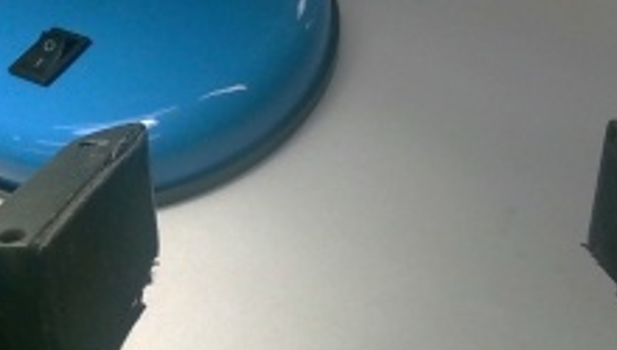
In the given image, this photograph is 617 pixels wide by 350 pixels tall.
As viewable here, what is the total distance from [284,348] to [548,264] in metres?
0.073

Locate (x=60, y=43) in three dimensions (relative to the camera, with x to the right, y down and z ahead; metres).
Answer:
(-0.075, -0.040, 0.187)

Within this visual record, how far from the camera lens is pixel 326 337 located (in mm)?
154

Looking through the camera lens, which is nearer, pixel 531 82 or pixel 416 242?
pixel 416 242

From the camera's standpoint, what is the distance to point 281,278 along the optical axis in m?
0.165

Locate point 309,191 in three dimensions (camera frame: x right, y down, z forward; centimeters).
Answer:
(0.1, 0.5, 18.1)

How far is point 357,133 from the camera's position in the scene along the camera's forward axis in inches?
7.55

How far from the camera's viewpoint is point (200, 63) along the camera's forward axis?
182 millimetres

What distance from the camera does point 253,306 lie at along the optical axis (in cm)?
16.1

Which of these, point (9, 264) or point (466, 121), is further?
point (466, 121)

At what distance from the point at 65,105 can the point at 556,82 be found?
6.02 inches

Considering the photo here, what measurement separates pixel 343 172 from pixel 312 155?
0.012 m

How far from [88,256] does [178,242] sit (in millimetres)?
98

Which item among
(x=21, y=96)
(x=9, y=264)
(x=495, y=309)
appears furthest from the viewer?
(x=21, y=96)

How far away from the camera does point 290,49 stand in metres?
0.187

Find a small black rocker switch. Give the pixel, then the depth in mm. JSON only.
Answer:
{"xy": [49, 54], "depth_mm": 186}

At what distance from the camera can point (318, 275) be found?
164 millimetres

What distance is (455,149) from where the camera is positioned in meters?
0.185
